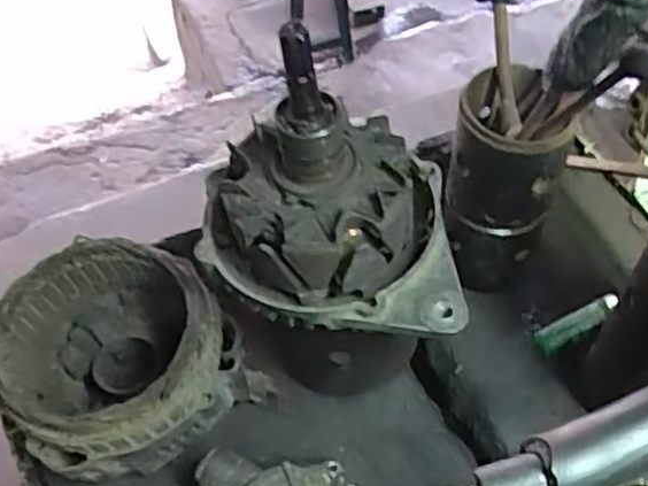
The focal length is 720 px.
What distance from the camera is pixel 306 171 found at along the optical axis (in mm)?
386

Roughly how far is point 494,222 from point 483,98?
89 mm

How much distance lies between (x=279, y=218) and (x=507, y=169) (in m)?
0.161

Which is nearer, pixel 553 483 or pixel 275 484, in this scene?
pixel 553 483

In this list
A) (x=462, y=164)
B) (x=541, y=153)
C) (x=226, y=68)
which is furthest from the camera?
(x=226, y=68)

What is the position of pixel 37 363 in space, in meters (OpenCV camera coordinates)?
(-0.186, 0.080, 0.512)

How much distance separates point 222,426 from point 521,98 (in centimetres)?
32.2

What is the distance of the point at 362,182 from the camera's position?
388 millimetres

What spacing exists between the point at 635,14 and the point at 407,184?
0.145m

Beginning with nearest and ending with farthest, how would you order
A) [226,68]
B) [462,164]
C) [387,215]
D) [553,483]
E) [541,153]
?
[553,483] → [387,215] → [541,153] → [462,164] → [226,68]

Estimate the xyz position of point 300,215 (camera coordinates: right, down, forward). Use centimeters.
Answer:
(-1.1, -1.4, 38.8)

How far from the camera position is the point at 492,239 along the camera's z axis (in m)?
0.526

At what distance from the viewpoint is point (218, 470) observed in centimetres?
47.2

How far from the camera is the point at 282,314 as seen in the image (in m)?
0.403

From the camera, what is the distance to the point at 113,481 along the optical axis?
1.703 feet

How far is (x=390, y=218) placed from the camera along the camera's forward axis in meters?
0.382

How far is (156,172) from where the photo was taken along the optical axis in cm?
230.3

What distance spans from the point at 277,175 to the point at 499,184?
15.9 centimetres

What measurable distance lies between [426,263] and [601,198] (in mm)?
295

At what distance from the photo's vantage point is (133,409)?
44.1 cm

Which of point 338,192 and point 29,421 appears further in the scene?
point 29,421

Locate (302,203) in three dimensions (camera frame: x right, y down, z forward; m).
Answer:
(-0.010, -0.020, 0.390)

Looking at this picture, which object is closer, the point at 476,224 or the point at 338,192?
the point at 338,192
